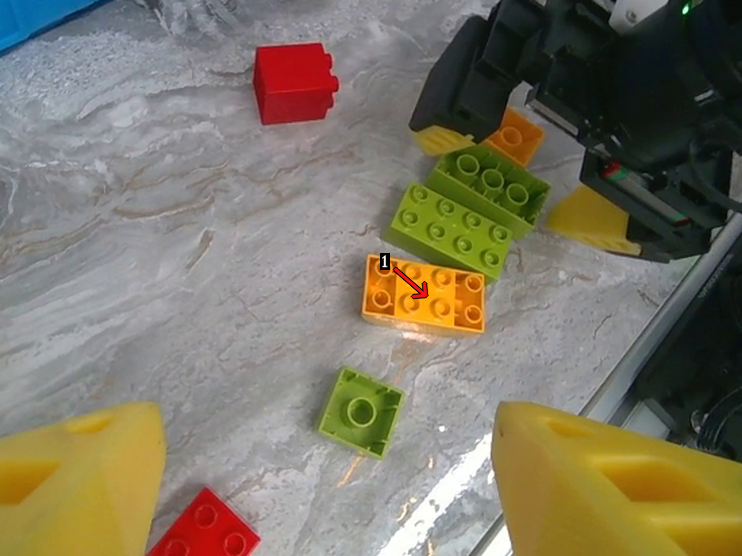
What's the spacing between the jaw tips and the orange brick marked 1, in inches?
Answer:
7.2 inches.
